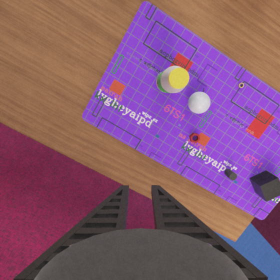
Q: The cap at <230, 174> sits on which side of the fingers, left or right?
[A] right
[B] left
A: A
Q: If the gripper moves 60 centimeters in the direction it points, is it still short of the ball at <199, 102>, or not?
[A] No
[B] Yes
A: A
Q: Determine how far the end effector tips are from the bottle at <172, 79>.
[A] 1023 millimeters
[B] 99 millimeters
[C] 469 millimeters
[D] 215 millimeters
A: D
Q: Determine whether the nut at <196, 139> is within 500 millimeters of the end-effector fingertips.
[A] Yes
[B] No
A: A
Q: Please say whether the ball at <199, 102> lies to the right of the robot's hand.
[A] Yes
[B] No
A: A
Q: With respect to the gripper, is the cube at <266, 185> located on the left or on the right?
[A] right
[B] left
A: A
